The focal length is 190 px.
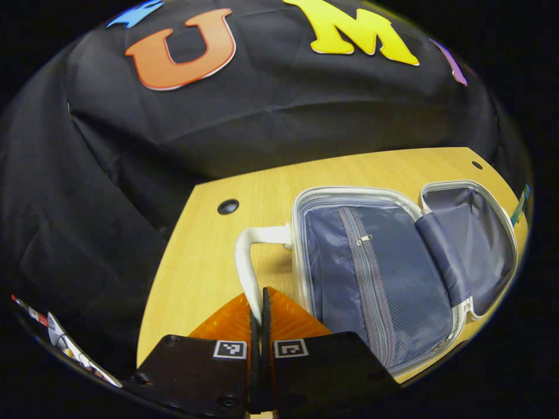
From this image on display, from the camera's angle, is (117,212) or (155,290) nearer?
(155,290)

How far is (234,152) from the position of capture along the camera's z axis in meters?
0.456

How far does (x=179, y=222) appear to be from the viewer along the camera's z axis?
382 mm

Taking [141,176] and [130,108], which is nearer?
[130,108]

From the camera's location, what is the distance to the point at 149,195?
487 mm

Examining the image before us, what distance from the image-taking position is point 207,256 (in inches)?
11.59

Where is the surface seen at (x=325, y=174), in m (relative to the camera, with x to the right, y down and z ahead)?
(0.110, -0.095, 0.425)

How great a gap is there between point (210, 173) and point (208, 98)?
246 millimetres

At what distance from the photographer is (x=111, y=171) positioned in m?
0.364

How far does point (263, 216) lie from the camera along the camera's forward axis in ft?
1.140

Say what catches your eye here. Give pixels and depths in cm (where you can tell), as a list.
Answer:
- suitcase (385,273)
- wooden table (216,255): 29.4 cm

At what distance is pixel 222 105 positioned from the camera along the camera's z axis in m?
0.362

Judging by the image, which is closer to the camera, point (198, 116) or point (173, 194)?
point (198, 116)

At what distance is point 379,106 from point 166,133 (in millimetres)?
578

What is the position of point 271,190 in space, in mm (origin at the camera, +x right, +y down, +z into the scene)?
(-17, -48, 407)

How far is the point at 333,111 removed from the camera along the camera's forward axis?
0.386 metres

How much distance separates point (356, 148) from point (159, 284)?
594 mm

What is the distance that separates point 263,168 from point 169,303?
0.427m
